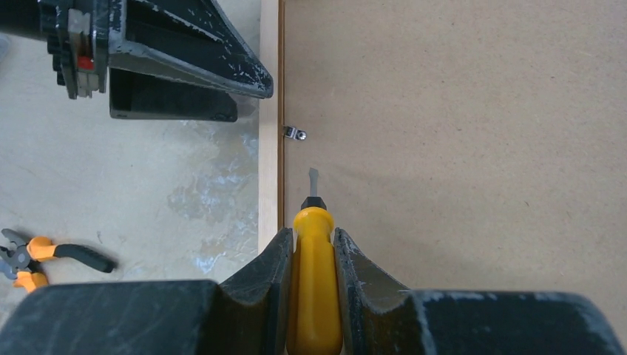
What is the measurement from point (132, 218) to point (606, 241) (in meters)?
0.33

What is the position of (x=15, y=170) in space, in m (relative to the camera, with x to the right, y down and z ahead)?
(-0.312, -0.012, 0.326)

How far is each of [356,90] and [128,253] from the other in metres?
0.23

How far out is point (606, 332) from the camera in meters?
0.03

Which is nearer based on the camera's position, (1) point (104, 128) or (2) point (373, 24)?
(2) point (373, 24)

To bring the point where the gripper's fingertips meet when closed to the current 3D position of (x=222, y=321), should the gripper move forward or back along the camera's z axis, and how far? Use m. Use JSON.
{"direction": "back", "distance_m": 0.109}

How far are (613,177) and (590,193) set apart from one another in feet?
0.05

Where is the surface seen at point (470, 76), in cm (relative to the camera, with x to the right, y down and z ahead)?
(9.6, -6.7, 20.3)

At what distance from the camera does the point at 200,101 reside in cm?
21.5

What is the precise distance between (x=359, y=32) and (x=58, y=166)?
1.016ft

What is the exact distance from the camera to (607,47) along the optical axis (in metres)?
0.18

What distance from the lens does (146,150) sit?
281mm

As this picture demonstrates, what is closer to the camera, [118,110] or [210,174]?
[118,110]

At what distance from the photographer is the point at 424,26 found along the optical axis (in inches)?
8.50

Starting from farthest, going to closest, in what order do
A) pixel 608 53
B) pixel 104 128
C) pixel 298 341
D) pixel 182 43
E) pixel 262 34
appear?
pixel 104 128
pixel 262 34
pixel 608 53
pixel 182 43
pixel 298 341

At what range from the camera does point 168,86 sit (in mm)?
203

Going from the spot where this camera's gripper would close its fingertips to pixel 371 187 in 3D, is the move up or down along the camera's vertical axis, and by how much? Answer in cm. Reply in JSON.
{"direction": "up", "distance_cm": 2.3}

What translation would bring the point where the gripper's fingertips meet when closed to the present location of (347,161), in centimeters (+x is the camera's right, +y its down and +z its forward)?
(2.1, -4.0, 7.2)

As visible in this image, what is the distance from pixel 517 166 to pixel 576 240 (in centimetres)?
5.0

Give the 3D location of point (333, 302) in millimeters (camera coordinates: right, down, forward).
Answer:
(4, 38, 100)

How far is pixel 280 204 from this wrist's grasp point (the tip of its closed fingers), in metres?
0.08

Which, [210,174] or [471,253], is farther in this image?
[210,174]

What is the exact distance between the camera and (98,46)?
0.13m

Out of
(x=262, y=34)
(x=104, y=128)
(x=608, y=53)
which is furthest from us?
(x=104, y=128)

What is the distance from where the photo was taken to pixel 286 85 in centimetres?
24.1

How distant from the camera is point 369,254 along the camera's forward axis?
211mm

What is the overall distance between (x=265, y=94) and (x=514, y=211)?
0.524ft
